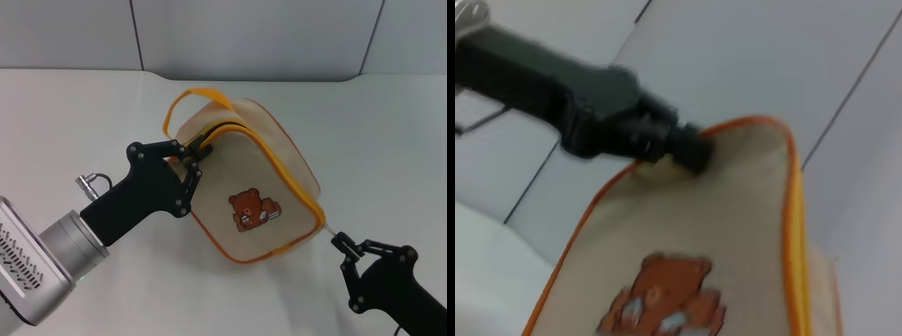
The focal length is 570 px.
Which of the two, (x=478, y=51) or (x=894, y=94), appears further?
(x=894, y=94)

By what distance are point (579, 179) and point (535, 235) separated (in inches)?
4.27

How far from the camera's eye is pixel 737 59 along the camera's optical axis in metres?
0.799

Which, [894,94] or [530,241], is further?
[530,241]

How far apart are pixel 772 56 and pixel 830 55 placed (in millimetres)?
79

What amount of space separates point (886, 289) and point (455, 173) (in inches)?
23.14

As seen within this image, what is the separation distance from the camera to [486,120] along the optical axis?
0.802 metres

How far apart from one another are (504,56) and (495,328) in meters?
0.251

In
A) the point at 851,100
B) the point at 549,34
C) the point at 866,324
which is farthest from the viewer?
the point at 549,34

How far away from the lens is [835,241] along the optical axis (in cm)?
61.8

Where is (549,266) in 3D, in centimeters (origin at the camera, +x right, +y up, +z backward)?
(-18.5, -14.0, -80.9)

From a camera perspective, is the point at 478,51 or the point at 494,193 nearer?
the point at 478,51

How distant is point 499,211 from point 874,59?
57.7 centimetres

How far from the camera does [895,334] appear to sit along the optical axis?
0.546m

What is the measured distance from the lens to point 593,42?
2.917 ft

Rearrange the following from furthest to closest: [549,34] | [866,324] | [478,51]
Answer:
[549,34]
[866,324]
[478,51]

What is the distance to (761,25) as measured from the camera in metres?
0.798

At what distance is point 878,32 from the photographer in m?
0.705

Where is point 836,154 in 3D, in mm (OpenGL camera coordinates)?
(180, 15, -661)

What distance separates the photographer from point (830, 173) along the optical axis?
655mm

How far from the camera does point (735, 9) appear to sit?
832 millimetres

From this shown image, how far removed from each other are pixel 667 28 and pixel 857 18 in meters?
0.286

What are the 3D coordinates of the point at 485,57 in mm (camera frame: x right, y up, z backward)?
(-97, 56, -290)
